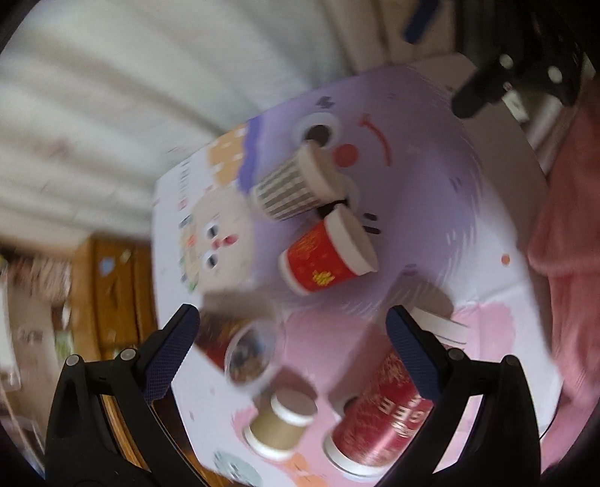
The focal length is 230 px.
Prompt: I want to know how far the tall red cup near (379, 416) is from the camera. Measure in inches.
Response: 5.9 in.

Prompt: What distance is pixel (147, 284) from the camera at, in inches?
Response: 28.4 in.

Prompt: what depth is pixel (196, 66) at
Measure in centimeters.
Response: 24.0 cm.

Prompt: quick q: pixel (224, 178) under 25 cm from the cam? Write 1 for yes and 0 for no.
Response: 0

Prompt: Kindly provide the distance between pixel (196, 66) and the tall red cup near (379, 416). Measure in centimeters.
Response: 46.9 cm.

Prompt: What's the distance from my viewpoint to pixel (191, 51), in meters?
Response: 0.205 m.

